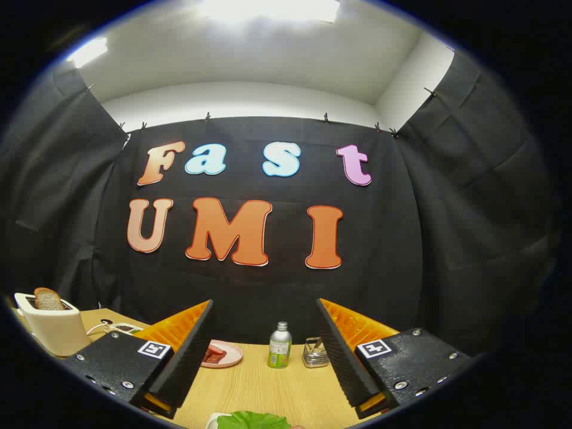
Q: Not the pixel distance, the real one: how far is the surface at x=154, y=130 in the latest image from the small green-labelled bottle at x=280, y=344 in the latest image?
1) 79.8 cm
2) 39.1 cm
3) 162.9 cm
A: 3)
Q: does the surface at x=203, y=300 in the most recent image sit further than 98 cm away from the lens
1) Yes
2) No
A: 2)
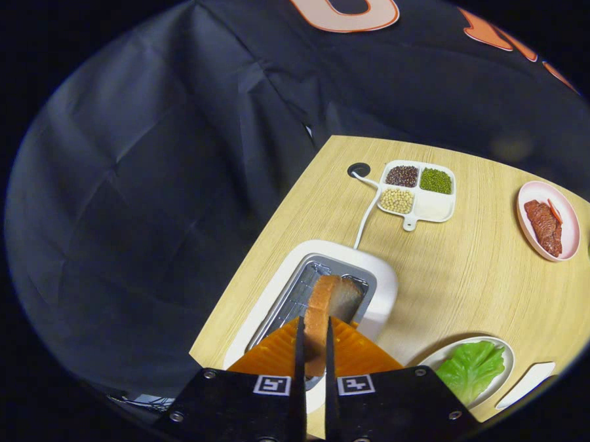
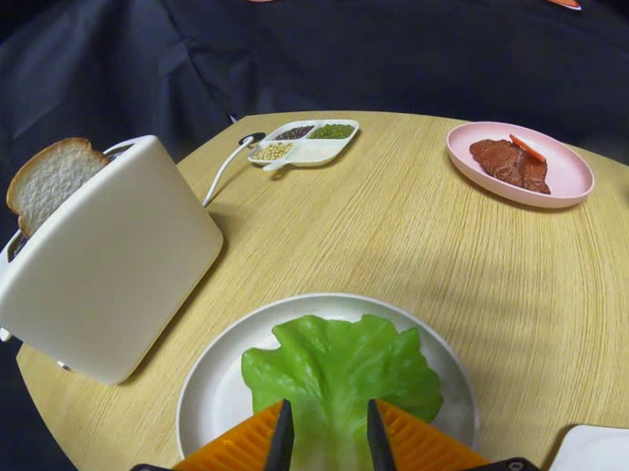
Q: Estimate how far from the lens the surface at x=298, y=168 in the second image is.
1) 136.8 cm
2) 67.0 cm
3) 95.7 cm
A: 3)
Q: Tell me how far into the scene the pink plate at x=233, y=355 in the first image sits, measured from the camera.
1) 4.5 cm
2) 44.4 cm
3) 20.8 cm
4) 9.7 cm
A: 2)
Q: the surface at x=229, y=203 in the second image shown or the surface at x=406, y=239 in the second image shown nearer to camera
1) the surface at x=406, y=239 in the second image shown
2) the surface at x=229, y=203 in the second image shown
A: 1)
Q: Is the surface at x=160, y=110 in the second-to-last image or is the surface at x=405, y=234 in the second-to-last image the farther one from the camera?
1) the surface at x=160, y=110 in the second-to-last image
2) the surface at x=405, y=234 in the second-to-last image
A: 1)
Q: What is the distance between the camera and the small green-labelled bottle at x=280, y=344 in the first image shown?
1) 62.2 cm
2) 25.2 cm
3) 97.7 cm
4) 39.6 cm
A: 4)
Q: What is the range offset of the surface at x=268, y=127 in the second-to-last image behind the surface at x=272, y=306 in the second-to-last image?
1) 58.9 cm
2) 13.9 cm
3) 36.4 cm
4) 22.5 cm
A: 1)
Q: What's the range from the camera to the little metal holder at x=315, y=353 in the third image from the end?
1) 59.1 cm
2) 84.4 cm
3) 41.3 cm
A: 3)
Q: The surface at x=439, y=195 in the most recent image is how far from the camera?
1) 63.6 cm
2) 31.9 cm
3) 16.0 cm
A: 2)
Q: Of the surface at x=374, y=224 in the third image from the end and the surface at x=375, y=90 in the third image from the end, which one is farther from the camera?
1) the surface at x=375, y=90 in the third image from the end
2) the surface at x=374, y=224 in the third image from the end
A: 1)
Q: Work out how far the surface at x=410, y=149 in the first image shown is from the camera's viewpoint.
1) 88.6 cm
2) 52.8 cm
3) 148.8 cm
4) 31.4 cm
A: 1)
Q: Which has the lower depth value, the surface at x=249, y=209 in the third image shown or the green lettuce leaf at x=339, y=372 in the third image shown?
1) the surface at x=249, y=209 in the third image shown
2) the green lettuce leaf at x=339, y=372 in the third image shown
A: 2)
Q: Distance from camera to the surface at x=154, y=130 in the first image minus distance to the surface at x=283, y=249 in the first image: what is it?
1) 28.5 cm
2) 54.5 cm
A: 1)
